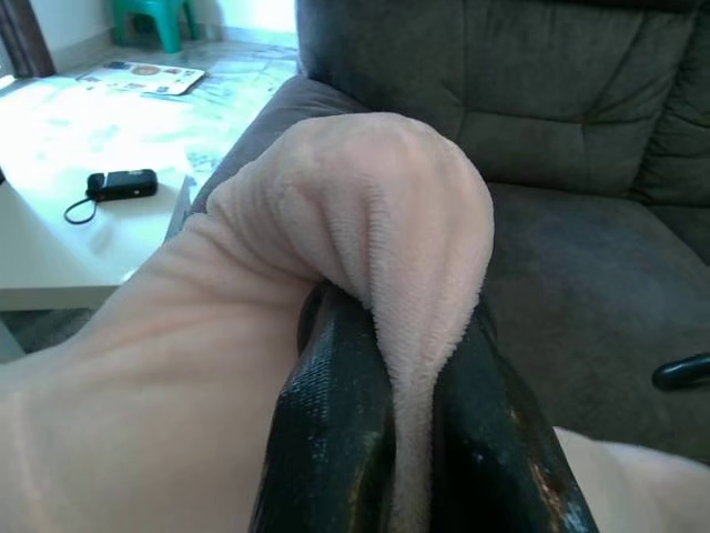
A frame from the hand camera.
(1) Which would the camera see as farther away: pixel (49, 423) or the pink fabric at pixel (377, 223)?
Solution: Pixel (49, 423)
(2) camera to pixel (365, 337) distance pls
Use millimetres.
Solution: 65 mm
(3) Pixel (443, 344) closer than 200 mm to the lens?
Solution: Yes
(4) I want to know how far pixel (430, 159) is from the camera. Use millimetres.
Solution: 75 mm
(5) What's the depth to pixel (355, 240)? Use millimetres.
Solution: 70 mm
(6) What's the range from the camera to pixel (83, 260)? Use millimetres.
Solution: 716 mm
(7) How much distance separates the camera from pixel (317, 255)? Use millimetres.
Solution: 78 mm
